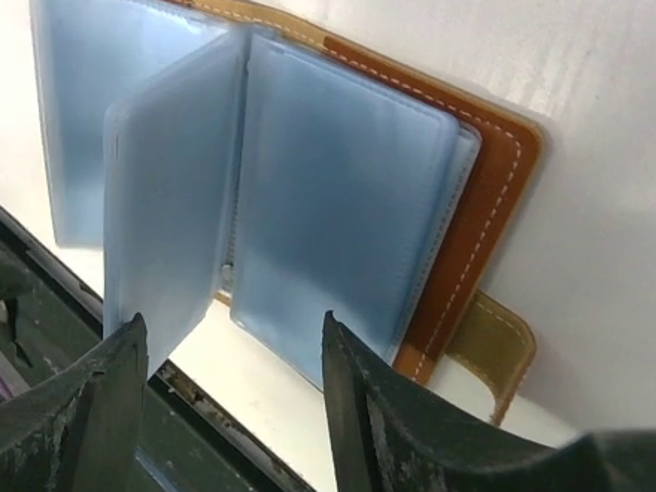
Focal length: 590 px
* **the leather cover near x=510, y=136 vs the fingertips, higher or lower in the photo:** Higher.
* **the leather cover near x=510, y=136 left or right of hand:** Right.
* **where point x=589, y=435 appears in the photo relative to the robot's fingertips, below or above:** Below.
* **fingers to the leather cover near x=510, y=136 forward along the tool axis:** 12 millimeters.
